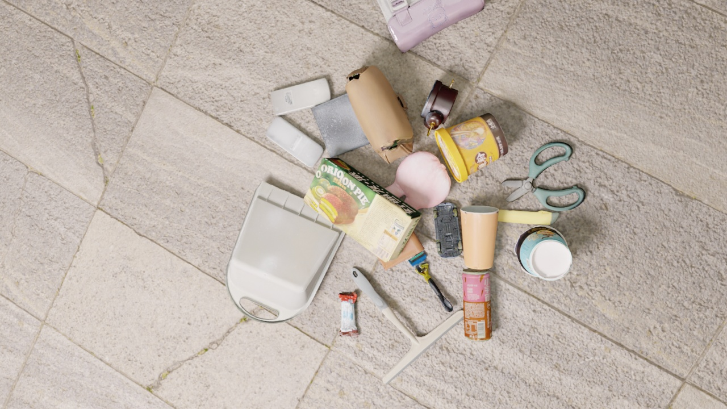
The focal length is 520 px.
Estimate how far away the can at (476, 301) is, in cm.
110.1
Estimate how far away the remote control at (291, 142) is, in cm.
117.0
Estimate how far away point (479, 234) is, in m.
1.05
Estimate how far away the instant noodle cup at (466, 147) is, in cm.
106.2
